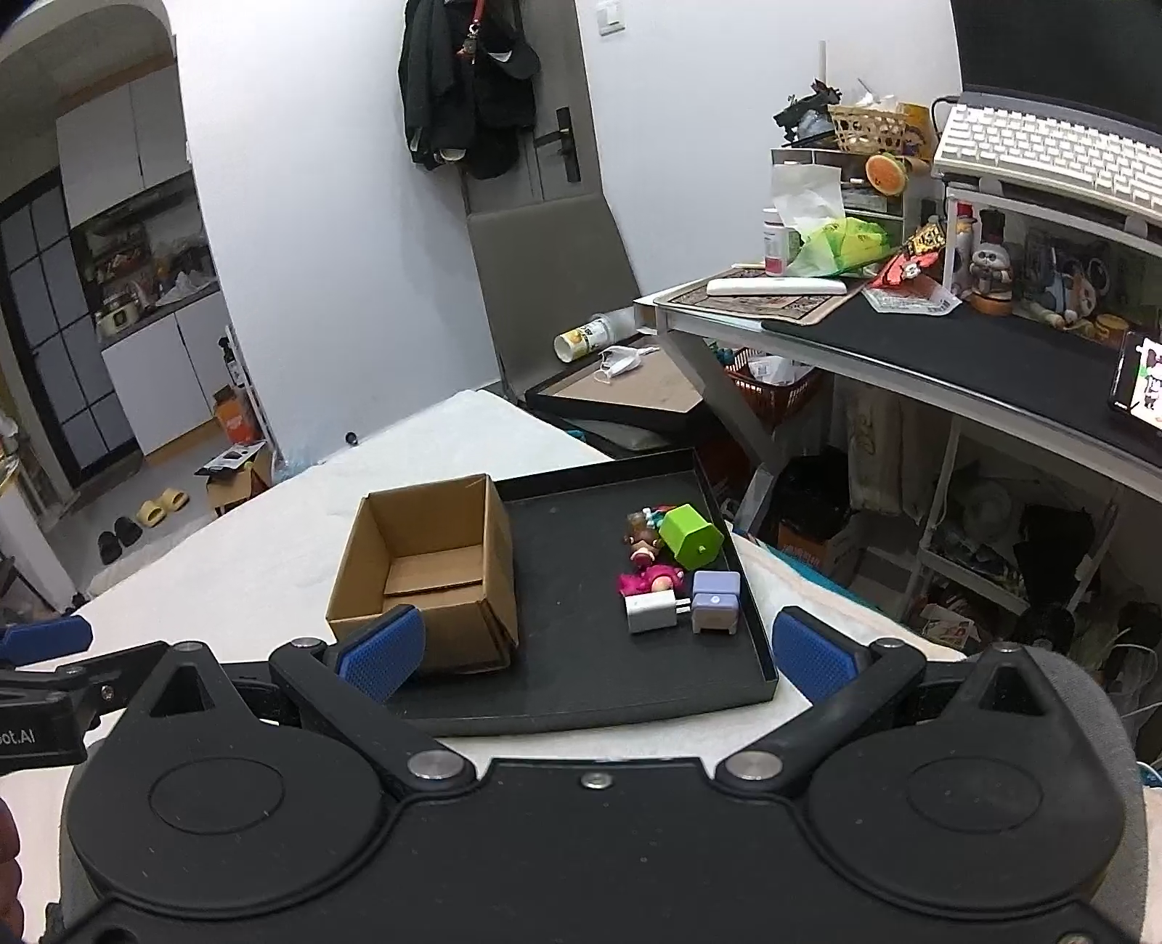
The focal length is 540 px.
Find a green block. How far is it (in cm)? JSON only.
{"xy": [696, 542], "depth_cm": 53.8}
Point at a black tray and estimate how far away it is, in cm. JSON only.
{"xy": [579, 670], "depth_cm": 47.5}
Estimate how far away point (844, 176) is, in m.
0.610
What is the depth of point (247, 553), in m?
0.702
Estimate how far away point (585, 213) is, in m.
1.164
